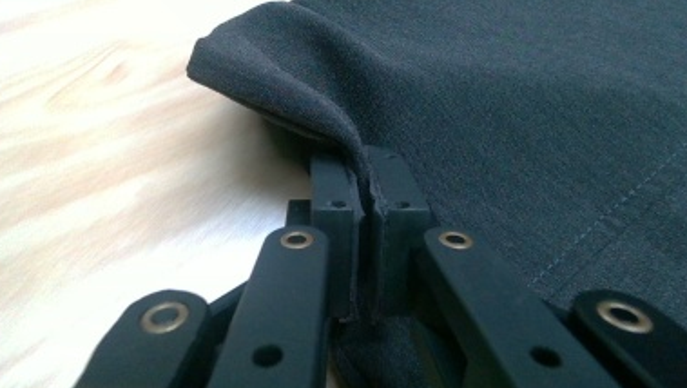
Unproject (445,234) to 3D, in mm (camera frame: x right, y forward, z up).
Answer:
(20, 77, -8)

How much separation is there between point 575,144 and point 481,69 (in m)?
0.039

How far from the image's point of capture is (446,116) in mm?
125

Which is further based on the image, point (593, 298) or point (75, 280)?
point (75, 280)

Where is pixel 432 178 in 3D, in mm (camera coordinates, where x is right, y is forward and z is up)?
(26, 116, 5)

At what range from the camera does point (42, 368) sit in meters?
0.092

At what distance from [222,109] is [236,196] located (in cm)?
2.7

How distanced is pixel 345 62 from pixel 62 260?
0.319ft

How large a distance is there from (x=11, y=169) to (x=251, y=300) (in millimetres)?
100

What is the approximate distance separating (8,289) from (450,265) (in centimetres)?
11.0

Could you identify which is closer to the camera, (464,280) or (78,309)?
(464,280)

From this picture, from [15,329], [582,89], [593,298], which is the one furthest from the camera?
[582,89]

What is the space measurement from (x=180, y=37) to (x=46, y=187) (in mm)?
67

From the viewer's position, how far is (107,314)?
9.8 cm

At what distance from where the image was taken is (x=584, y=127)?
0.134 metres

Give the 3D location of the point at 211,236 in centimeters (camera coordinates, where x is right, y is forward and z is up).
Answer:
(-3.7, 10.9, -1.2)

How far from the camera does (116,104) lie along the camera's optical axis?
4.85 inches

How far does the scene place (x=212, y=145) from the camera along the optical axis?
12.1 cm

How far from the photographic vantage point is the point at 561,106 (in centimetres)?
13.6

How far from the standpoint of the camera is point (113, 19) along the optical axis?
13.7cm

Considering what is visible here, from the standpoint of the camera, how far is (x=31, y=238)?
0.103 metres

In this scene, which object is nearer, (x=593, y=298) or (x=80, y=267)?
(x=593, y=298)

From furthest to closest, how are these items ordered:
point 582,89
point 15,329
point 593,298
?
point 582,89 > point 15,329 > point 593,298
